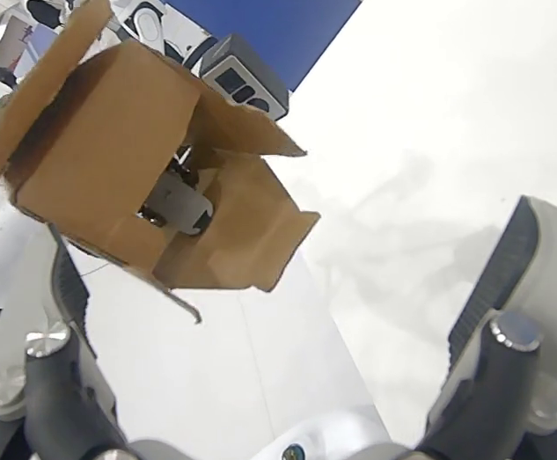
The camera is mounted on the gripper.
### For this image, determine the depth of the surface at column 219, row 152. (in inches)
approx. 7.9 inches

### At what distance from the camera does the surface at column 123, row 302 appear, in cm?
approx. 286.4 centimetres

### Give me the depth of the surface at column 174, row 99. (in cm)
approx. 15.6 centimetres

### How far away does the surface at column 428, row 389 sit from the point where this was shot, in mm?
approx. 338 millimetres

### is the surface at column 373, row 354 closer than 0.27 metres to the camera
no

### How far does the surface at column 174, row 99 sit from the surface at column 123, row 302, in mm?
approx. 2930 millimetres

